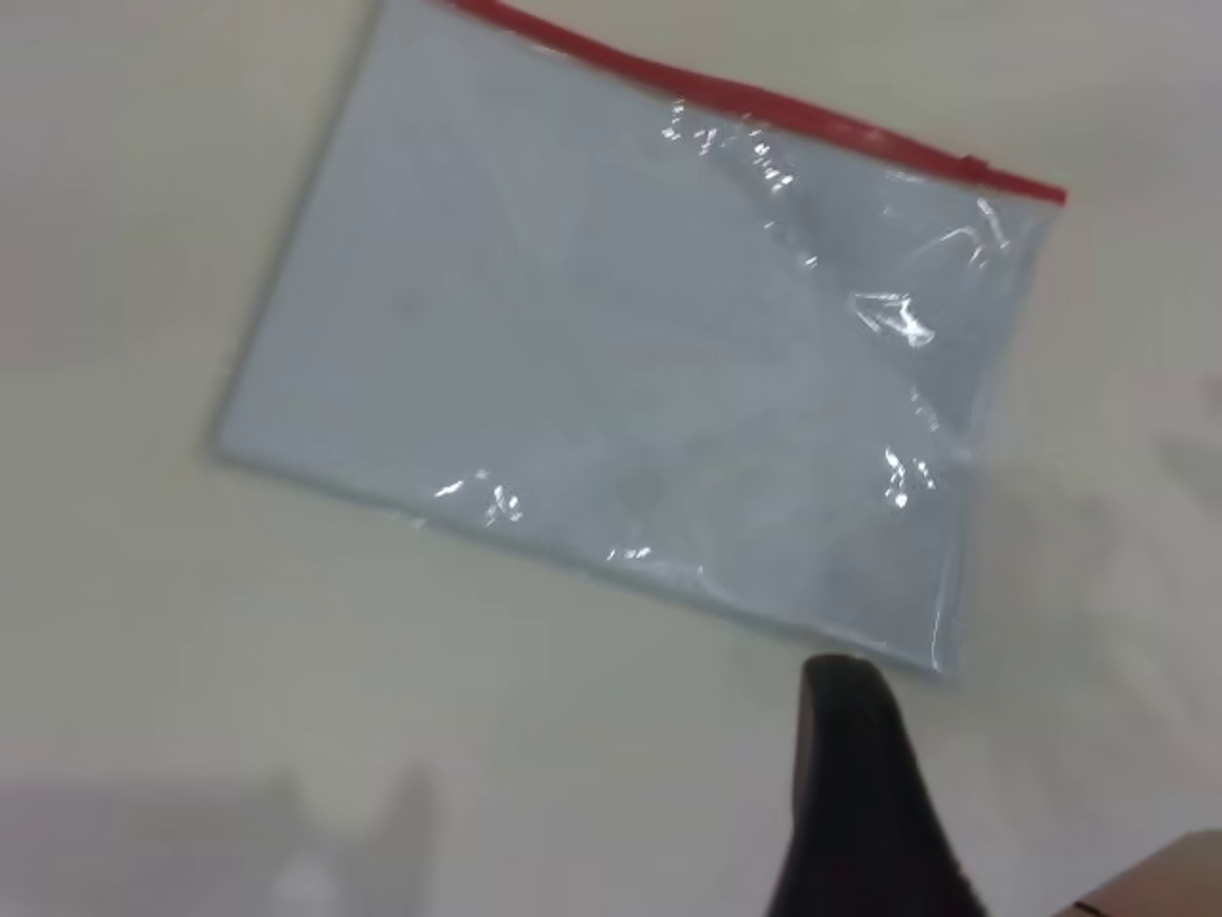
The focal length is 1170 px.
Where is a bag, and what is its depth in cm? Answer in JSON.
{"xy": [631, 363], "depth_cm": 49.5}
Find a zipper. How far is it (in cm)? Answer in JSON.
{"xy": [766, 106], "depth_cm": 53.8}
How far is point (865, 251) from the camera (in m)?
0.537
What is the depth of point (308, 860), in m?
0.406
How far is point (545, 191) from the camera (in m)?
0.504
